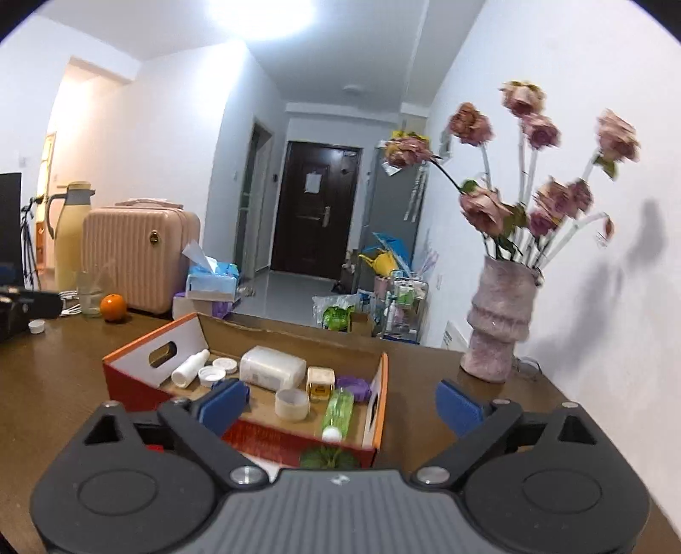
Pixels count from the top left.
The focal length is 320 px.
From the viewpoint of this shot, is the white tape roll located at (292, 405) under 0.6m away? (yes/no)
=> Yes
Guess how far the spot at (164, 78) is from the lens. Use m. Just the number.
=> 2.22
Say how far the spot at (267, 236) is from the white tape roll located at (292, 405). Use m. Just the number.
=> 4.46
